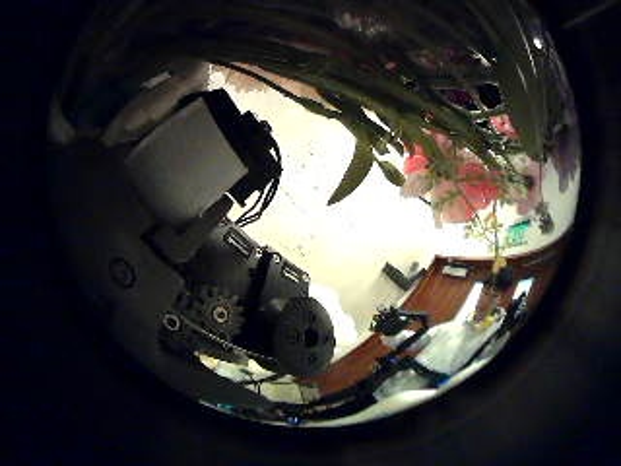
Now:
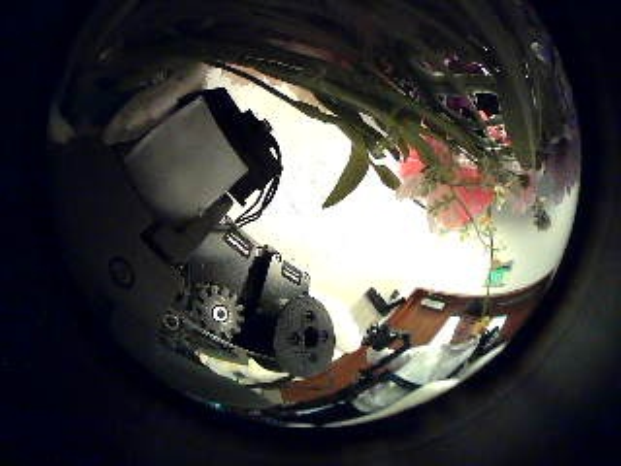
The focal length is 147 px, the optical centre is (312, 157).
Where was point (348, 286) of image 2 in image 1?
[361, 267]
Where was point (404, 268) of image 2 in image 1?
[419, 238]
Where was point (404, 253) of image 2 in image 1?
[415, 222]
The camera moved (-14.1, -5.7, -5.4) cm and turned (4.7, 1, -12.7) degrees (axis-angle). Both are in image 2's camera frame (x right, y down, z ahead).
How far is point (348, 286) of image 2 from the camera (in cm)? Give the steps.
Match in image 1: (361, 267)
Lens distortion: too large to triangulate
Depth by eye: about 102.6 cm
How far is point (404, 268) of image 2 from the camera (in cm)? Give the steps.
Match in image 1: (419, 238)
Lens distortion: too large to triangulate
Depth by eye: about 118.9 cm
